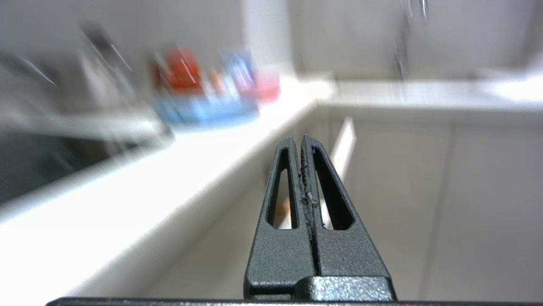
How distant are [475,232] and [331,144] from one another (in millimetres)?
481

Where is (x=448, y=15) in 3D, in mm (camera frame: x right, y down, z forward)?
(726, -575, 1096)

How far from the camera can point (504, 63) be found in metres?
1.074

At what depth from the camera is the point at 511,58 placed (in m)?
1.060

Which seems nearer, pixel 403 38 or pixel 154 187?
pixel 154 187

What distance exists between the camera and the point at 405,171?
30.80 inches

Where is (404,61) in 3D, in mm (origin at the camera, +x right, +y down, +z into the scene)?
(596, -422, 1198)

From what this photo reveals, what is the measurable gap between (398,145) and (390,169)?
0.075 metres

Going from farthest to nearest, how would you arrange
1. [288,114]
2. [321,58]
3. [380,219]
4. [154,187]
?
[321,58] → [380,219] → [288,114] → [154,187]

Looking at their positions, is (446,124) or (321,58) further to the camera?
(321,58)

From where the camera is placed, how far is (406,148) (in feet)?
2.488

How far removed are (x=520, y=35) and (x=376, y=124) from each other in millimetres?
803

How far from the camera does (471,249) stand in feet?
2.614

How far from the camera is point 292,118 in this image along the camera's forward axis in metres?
0.584

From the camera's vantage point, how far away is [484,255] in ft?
2.591

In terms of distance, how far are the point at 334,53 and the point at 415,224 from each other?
86.2cm

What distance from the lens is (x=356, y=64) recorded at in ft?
4.247

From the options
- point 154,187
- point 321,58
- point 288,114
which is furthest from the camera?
point 321,58

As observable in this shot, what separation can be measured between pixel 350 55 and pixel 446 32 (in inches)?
15.48

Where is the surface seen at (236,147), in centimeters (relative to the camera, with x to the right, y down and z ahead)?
(-4.9, -1.5, 41.3)

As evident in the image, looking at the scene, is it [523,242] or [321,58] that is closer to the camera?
[523,242]

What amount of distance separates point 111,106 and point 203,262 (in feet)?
1.461

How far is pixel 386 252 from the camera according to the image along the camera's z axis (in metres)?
0.897
